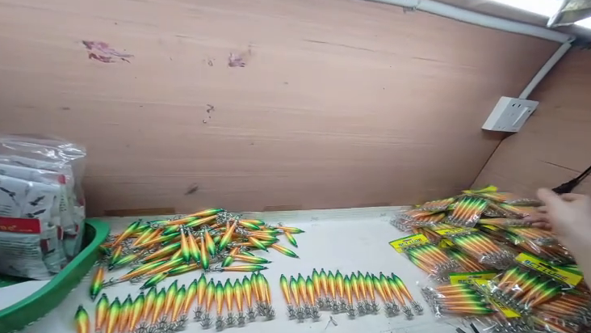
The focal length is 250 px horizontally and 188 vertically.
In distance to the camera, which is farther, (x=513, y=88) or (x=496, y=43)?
(x=513, y=88)

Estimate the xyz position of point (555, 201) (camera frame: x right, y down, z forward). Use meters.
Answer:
(0.367, 0.064, 0.323)

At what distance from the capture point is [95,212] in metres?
0.523

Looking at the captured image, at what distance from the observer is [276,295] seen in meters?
0.392

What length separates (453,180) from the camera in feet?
2.266

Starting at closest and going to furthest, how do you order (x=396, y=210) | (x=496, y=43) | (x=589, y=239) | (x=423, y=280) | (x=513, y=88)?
(x=589, y=239) → (x=423, y=280) → (x=496, y=43) → (x=513, y=88) → (x=396, y=210)

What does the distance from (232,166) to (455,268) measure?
53.4 cm

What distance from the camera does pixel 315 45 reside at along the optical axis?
17.32 inches

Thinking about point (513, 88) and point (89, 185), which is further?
point (513, 88)

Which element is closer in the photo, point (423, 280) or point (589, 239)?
point (589, 239)

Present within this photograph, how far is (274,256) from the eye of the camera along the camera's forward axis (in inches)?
19.59

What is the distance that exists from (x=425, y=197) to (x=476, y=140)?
228 millimetres

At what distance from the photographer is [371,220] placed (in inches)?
26.06

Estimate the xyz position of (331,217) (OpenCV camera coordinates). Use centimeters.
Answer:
(9.9, 18.9, 67.3)

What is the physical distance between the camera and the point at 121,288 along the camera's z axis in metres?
0.407

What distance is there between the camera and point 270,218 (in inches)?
23.55

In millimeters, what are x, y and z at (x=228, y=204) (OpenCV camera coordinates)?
(-147, 115, 566)

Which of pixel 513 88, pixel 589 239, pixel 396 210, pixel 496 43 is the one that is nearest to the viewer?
pixel 589 239

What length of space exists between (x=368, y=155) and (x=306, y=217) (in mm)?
249

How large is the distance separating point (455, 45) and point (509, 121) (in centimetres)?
26.3

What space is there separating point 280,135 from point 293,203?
0.207 metres

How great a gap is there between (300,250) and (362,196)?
9.50 inches

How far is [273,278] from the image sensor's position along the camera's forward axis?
43.1 centimetres
